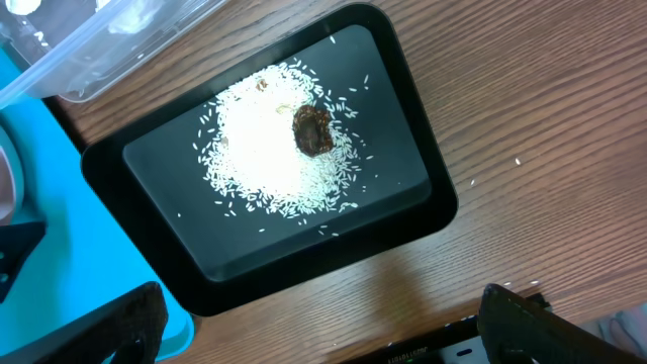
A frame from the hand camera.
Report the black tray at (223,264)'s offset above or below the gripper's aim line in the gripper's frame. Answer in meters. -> 0.150 m down
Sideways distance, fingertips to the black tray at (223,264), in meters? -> 0.102 m to the left
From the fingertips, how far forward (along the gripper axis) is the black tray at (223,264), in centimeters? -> 20.2 cm
